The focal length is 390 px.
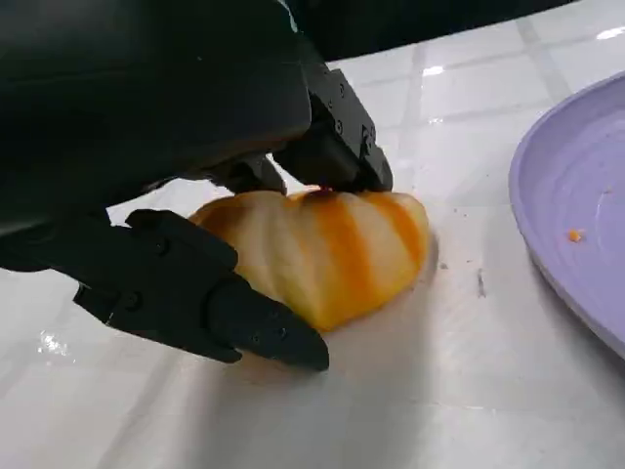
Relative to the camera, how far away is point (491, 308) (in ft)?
0.439

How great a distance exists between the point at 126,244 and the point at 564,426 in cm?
11.8

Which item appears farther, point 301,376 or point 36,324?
point 36,324

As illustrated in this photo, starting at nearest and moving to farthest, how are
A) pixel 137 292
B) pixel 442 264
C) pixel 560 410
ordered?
1. pixel 137 292
2. pixel 560 410
3. pixel 442 264

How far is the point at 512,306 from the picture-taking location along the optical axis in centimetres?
13.2

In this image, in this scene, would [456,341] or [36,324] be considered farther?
[36,324]

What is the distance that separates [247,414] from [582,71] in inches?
10.65

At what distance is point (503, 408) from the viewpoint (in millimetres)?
108

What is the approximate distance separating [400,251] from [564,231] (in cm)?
6.1

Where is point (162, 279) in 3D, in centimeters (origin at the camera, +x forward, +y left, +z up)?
(8.5, 3.4, -1.0)

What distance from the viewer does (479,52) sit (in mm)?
307

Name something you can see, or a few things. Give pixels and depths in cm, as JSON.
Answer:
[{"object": "bread", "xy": [332, 254], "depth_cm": 12.9}]

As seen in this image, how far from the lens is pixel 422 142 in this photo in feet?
0.756

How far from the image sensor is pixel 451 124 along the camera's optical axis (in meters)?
0.235

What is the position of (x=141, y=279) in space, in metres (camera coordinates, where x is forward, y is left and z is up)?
(0.082, 0.038, -0.009)

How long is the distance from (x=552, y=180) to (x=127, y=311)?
6.20 inches

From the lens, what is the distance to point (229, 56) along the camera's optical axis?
0.071 metres

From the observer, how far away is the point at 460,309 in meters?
0.137
